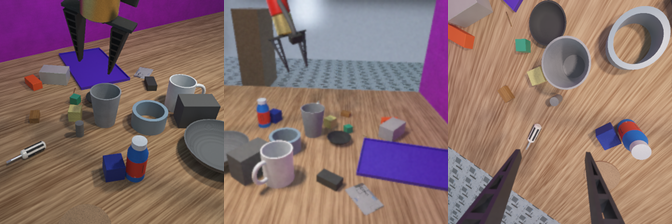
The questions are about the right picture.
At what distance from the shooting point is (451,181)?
1866 millimetres

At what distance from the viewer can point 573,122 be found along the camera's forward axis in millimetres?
333

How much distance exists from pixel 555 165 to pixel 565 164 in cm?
3.2

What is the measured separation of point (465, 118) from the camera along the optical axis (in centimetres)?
42.2

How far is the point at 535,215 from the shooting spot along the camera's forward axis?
64.90 inches

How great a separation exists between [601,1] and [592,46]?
0.258ft

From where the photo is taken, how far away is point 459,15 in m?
0.282

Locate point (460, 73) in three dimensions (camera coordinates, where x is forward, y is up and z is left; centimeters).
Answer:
(37.4, 11.1, 28.2)

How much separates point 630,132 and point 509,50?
1.077 ft

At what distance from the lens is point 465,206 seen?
197.2 centimetres

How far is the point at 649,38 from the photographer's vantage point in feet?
0.797

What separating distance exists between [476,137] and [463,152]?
0.329ft

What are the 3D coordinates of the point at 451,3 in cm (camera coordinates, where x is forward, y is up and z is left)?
(27.4, 22.6, 22.4)

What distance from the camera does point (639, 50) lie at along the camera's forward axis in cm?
25.3

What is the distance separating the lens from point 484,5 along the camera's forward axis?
0.912ft

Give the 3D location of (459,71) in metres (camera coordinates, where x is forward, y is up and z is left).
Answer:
(0.374, 0.115, 0.284)
